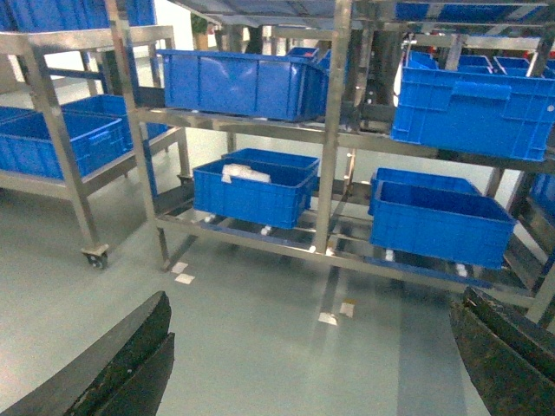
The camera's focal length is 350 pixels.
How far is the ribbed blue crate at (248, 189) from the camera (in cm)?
133.2
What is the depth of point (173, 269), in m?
1.49
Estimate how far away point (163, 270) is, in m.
1.48
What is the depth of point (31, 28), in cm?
132.1
